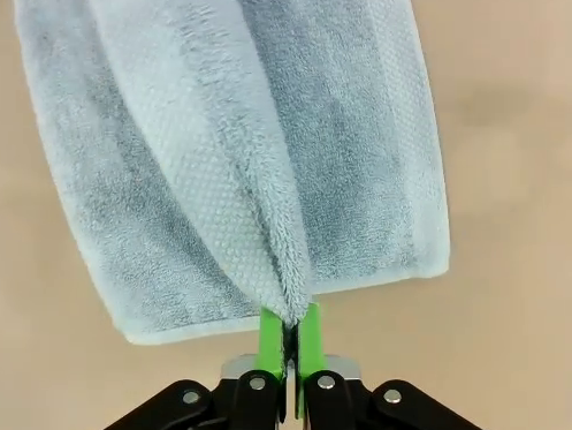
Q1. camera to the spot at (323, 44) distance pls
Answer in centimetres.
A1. 16.2 cm

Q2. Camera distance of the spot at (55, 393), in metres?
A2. 0.249 m

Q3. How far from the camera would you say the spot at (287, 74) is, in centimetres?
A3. 16.2 cm

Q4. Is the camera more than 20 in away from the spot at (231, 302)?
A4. No

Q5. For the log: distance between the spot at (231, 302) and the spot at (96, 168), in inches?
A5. 3.4 in

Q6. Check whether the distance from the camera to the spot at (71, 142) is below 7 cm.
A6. No

